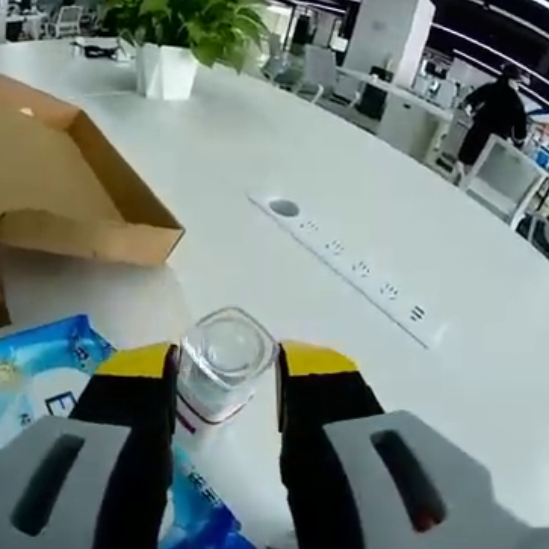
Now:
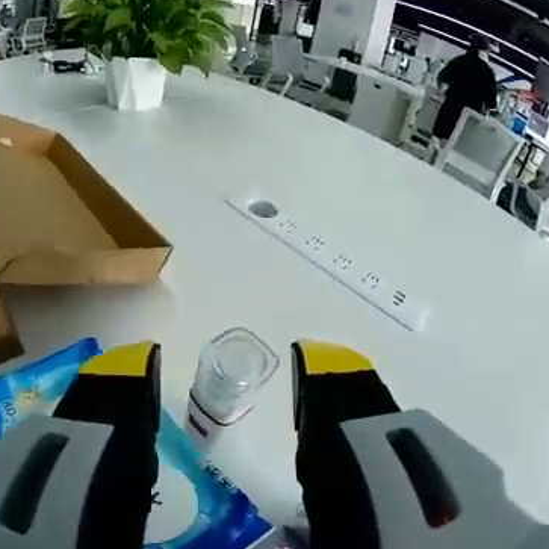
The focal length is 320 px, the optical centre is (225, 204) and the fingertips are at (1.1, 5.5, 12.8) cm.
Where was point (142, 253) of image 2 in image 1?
[150, 232]
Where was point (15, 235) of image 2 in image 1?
[18, 197]
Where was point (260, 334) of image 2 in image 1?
[258, 318]
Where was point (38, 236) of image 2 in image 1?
[41, 200]
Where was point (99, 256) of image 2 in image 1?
[103, 227]
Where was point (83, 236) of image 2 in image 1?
[89, 205]
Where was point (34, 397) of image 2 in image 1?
[10, 369]
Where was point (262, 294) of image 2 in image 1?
[275, 292]
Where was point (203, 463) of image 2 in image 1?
[187, 469]
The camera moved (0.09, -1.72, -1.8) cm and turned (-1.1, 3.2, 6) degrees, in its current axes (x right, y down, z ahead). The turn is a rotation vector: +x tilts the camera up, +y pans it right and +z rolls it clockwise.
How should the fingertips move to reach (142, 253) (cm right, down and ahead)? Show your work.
Same point in image 1: (150, 232)
Lens distortion: too large to triangulate
Depth by eye: about 24.7 cm
Right of the camera: about -6.7 cm
Down from the camera: about 3.9 cm
Offset = (right, down, depth) - fingertips = (-6.7, 3.9, 24.7) - (1.1, 5.5, 12.8) = (-7.8, -1.6, 11.9) cm
Between the fingers? no
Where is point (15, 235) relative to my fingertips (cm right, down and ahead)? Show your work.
Same point in image 1: (18, 197)
Lens distortion: too large to triangulate
Depth by eye: about 22.0 cm
Right of the camera: about -17.2 cm
Down from the camera: about 2.5 cm
Offset = (right, down, depth) - fingertips = (-17.2, 2.5, 22.0) - (1.1, 5.5, 12.8) = (-18.3, -3.0, 9.2) cm
Between the fingers? no
